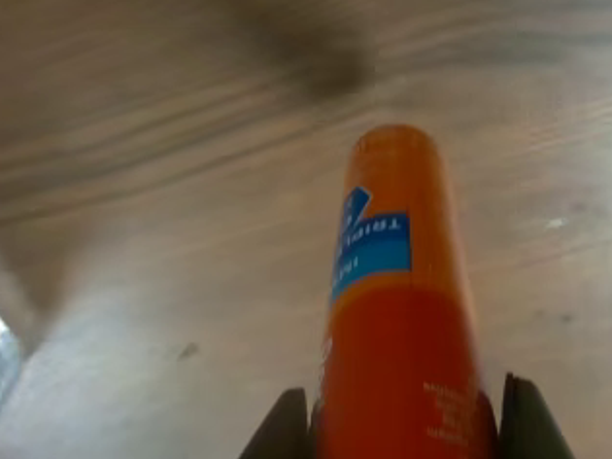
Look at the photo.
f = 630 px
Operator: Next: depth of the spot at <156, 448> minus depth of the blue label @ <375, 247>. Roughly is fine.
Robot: about 20 cm
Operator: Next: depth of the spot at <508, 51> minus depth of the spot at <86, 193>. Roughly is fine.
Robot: about -5 cm
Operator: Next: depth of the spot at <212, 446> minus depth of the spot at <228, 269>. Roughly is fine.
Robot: about 7 cm
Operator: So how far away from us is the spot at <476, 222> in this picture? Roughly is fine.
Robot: about 22 cm
